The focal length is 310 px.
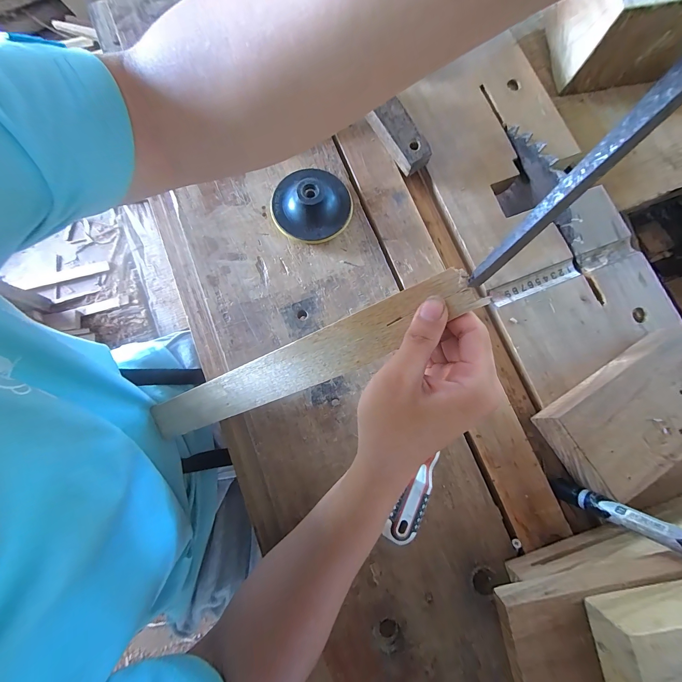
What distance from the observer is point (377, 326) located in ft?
0.731

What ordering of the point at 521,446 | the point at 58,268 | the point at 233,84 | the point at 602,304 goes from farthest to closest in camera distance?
the point at 58,268 → the point at 602,304 → the point at 521,446 → the point at 233,84

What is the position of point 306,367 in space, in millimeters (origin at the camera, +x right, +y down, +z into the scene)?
(-28, 22, 253)

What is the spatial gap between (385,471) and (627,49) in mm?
577

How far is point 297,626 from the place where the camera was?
22.3 centimetres

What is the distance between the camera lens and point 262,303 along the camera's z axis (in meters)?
0.340

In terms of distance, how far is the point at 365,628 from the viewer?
0.284 metres

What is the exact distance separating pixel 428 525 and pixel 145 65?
0.402m

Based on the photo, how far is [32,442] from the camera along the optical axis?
0.204m

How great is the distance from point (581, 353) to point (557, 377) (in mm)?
39

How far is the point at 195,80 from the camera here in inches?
6.29

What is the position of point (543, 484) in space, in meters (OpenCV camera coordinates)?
(0.202, 0.144, 0.312)

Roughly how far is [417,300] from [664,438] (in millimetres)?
284

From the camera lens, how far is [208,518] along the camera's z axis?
0.406 m

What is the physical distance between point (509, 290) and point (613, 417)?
0.514ft

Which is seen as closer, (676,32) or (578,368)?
(578,368)

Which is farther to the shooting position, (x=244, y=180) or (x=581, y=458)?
(x=244, y=180)

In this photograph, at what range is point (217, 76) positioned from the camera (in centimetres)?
15.5

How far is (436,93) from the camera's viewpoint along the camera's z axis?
0.401 m

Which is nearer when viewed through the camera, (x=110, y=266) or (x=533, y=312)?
(x=533, y=312)

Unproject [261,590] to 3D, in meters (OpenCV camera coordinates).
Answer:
(-0.064, 0.201, 0.251)

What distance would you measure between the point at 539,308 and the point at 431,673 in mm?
367

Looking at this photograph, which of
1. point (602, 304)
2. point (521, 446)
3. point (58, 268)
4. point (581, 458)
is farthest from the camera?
point (58, 268)
